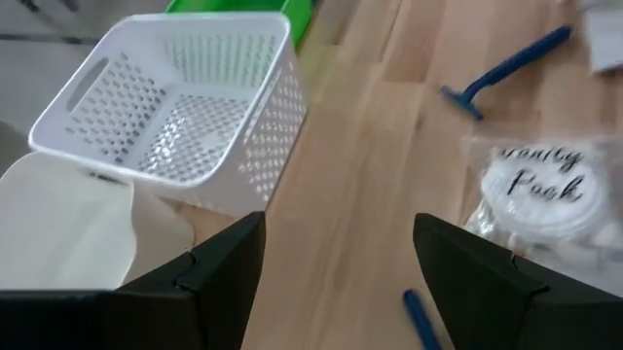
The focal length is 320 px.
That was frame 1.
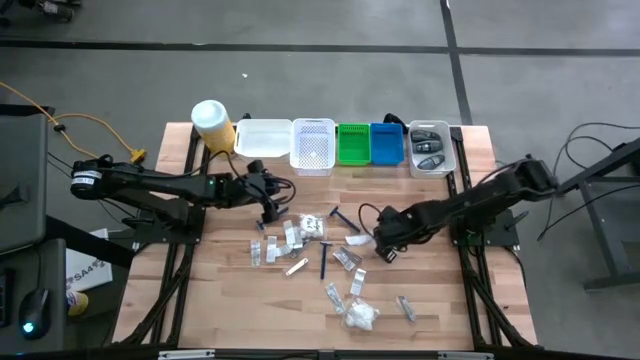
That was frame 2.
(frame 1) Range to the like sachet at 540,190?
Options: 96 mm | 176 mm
176 mm
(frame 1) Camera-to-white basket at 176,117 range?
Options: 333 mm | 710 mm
333 mm
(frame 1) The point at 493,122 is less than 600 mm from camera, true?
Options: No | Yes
Yes
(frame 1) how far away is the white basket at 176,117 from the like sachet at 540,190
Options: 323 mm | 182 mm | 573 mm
323 mm
